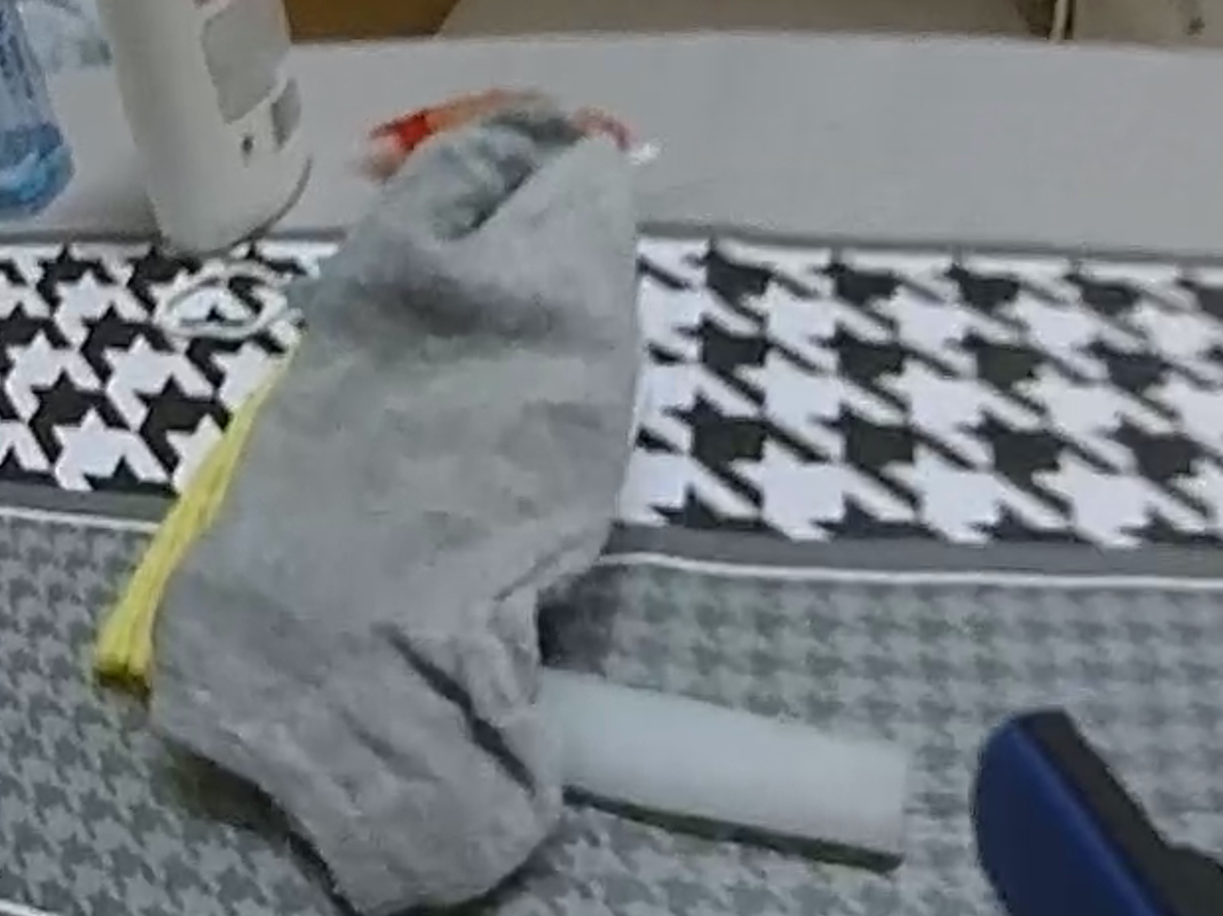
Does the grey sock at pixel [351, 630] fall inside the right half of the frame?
no
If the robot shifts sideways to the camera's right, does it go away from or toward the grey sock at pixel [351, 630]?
away from
